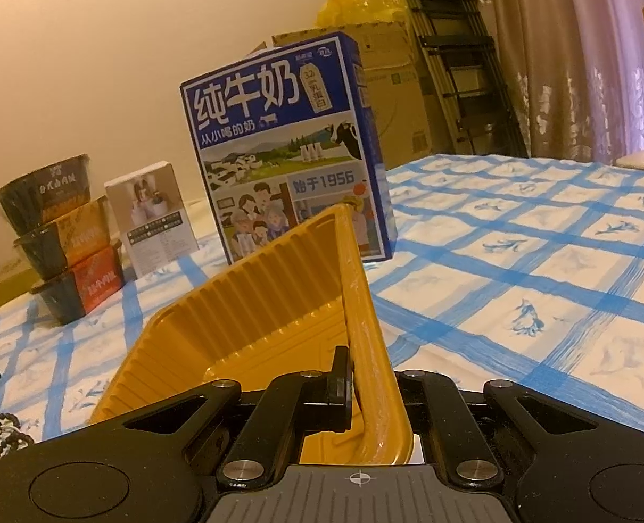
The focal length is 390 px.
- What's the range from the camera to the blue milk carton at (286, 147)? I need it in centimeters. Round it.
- The blue milk carton at (286, 147) sits about 45 cm away.
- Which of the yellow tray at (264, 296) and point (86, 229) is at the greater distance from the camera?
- I'd go with point (86, 229).
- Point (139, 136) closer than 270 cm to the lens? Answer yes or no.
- Yes
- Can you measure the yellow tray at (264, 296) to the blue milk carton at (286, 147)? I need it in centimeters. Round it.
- I'd say 20 cm.
